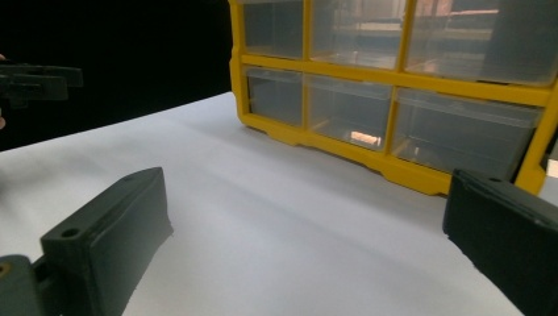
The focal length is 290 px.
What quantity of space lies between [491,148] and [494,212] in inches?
9.28

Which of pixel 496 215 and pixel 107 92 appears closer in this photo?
pixel 496 215

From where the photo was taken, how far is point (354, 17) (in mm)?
309

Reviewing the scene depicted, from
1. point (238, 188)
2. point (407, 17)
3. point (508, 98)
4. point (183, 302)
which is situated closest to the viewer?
point (183, 302)

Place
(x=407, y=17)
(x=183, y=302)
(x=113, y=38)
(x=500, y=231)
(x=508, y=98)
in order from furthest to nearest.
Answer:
(x=113, y=38)
(x=407, y=17)
(x=508, y=98)
(x=183, y=302)
(x=500, y=231)

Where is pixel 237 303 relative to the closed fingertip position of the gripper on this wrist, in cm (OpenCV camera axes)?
(-3.7, 9.5, 8.6)

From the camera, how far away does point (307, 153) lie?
1.312ft

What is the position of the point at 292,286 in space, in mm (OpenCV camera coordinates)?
(11, 95, 210)

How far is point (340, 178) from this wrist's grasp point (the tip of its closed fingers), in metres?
0.237

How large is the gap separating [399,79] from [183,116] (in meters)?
0.411

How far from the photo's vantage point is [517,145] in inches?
9.65

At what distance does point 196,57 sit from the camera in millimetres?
1492

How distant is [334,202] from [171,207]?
0.560 ft

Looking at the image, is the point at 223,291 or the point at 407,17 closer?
the point at 223,291

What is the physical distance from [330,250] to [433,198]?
0.138 m

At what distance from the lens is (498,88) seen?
234 mm

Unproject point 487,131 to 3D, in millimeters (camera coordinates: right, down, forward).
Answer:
(191, -24, 259)

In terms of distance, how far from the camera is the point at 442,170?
0.980ft

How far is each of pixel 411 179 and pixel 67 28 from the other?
1298 mm

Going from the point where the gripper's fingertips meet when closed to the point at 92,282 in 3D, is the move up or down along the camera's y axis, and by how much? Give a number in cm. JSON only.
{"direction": "down", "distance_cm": 1.9}

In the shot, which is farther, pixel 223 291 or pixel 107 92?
pixel 107 92

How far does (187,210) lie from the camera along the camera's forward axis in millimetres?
294

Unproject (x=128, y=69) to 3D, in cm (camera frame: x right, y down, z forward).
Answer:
(-65.8, -38.8, 124.7)

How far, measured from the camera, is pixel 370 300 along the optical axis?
0.648ft

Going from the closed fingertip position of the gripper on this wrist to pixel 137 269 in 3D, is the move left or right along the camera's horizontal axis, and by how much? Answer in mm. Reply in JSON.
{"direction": "left", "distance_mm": 46}

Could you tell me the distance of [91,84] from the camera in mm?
1156

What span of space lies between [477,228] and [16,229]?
36.6 cm
